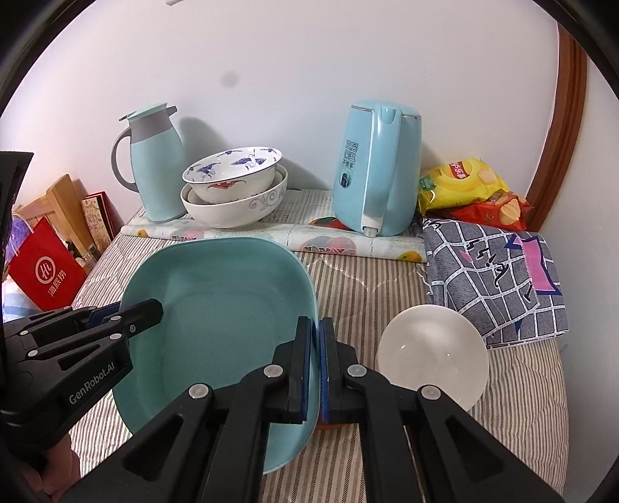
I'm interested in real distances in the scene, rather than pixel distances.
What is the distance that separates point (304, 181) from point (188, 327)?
41.5 cm

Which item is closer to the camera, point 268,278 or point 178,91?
point 268,278

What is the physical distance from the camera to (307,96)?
364 mm

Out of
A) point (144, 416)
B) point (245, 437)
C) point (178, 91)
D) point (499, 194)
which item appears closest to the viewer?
point (245, 437)

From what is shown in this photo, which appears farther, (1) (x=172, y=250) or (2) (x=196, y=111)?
(2) (x=196, y=111)

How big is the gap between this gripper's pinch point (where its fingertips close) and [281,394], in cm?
6.2

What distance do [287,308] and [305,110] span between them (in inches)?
15.66

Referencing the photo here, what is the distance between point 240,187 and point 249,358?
270mm

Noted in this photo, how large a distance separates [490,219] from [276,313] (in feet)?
1.23

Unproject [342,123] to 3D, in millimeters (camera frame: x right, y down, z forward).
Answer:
(54, -267, 395)

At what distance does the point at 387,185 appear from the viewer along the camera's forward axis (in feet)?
0.84

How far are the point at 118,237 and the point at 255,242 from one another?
0.49 m

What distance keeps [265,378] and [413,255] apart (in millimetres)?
312

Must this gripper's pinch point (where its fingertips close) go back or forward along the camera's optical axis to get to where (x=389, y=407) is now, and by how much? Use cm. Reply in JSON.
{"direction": "back", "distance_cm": 7.1}

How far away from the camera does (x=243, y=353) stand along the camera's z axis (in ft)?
0.47

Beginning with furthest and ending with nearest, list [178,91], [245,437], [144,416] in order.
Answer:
[178,91]
[144,416]
[245,437]

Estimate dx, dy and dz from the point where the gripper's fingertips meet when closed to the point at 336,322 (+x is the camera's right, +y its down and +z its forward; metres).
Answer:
(0.026, 0.036, 0.158)

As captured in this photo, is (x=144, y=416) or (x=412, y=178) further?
(x=412, y=178)

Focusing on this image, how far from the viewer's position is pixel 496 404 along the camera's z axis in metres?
0.19

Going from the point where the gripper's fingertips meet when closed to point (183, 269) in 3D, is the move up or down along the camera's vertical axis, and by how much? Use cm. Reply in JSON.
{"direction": "up", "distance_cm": 3.2}

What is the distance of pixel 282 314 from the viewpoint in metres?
0.15

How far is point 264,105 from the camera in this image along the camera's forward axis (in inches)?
15.03

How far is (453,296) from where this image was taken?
25.2 cm

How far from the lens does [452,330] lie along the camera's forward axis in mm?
223

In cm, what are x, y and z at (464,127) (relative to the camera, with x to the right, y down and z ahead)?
(29.9, -27.3, 34.9)

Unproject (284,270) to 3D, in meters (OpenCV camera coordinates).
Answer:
(-0.019, 0.004, 0.145)

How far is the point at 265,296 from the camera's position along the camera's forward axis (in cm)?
15.5
